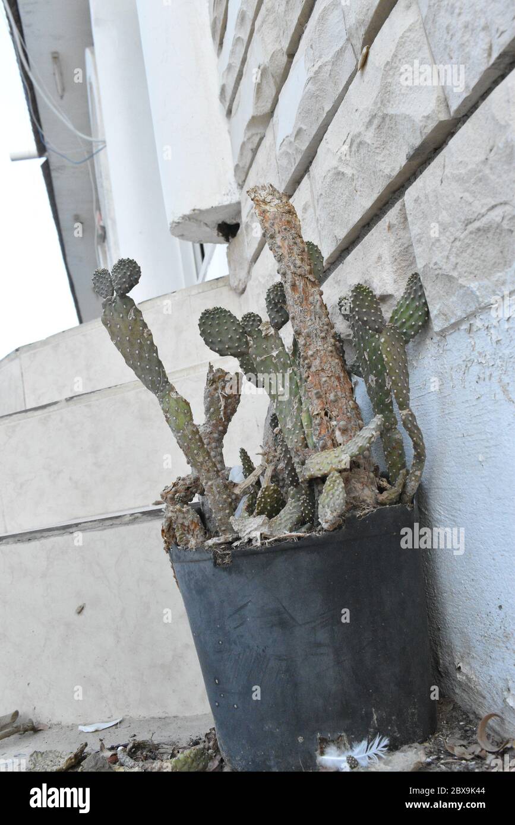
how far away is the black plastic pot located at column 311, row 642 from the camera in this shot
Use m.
It's about 0.930 metres away.

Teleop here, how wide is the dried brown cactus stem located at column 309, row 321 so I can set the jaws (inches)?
1.6 inches

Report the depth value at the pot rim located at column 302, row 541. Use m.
Somewhere near 0.935 metres.

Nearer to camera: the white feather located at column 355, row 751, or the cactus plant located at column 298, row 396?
I'd say the white feather.

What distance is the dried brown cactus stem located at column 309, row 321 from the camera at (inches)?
Its depth is about 41.0 inches.

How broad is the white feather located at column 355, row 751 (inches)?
1.0 inches wide.

